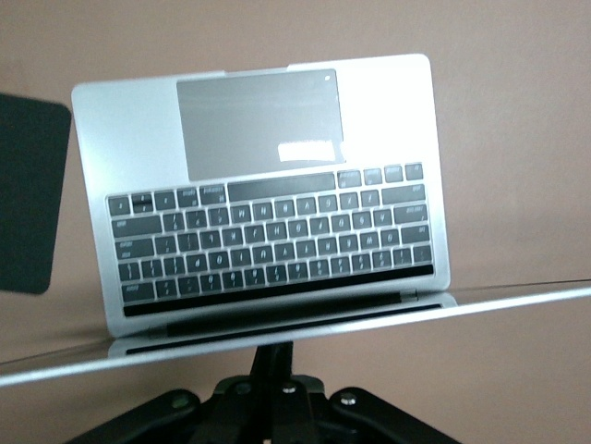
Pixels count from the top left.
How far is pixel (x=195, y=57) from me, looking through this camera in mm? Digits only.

303

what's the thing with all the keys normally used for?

It's a laptop, used for computing tasks like typing, browsing and running software.

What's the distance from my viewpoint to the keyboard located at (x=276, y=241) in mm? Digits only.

311

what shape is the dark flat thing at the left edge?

The visible part looks like a rectangle with rounded corners.

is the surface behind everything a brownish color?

Yes, it's brownish.

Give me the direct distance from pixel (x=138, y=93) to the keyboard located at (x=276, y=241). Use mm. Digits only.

168

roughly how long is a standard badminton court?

A standard badminton court is about 13.4 meters long.

